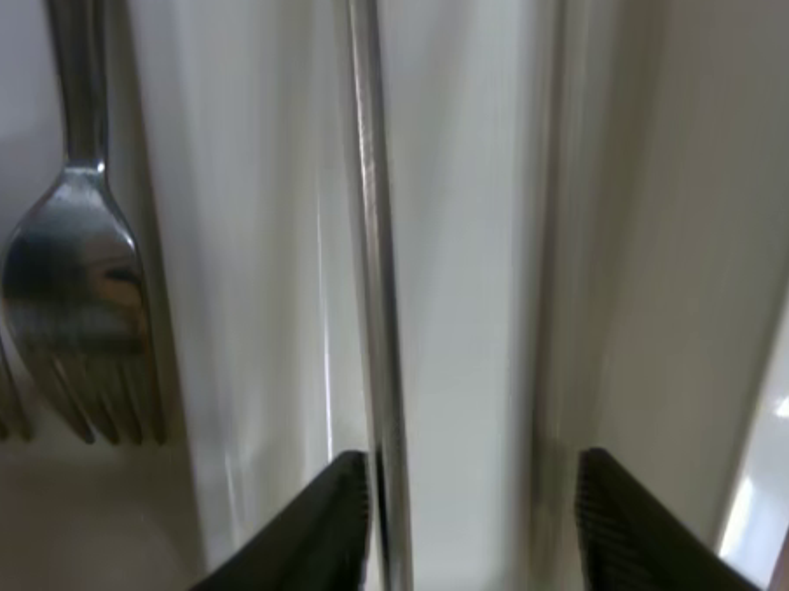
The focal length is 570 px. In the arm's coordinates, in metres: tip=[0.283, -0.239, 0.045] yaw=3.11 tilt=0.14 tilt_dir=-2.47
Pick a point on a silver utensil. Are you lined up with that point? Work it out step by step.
Silver utensil: at (79, 323)
Going straight down, the gripper lands at: (452, 341)
Gap right in the picture ≈ -0.083 m
Gap up in the picture ≈ 0.010 m
Picture right, in the arm's axes = (cos(yaw), sin(yaw)) = (cos(3.11), sin(3.11)) = (-1.000, 0.032)
Picture up, in the arm's axes = (-sin(yaw), cos(yaw)) = (-0.032, -1.000)
Move = gap right · picture right + gap up · picture up = -0.083 · (-1.000, 0.032) + 0.010 · (-0.032, -1.000) = (0.083, -0.013) m
Target = tip + move = (0.283, -0.239) + (0.083, -0.013) = (0.366, -0.252) m
Distance to move = √(0.083² + (-0.013)²) = 0.084 m
Lined up (within 0.02 m)? 0.084 ≥ 0.02, so no
